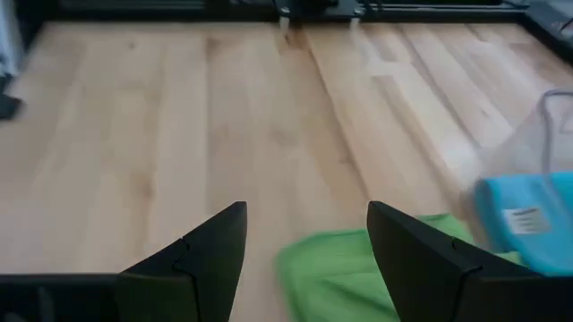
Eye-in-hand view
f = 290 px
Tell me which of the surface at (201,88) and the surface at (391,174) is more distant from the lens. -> the surface at (201,88)
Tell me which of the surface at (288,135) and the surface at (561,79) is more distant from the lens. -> the surface at (561,79)
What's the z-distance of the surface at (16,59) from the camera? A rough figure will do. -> 312 mm
